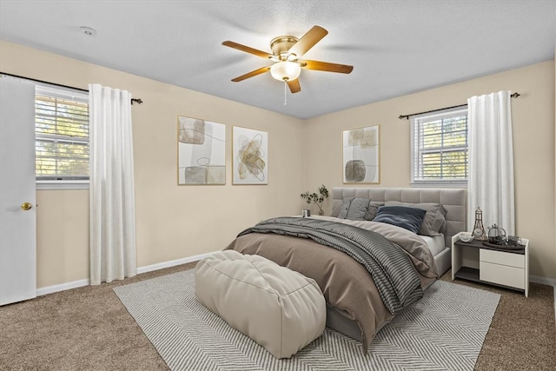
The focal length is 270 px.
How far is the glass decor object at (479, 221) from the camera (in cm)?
328.9
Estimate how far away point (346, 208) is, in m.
4.297
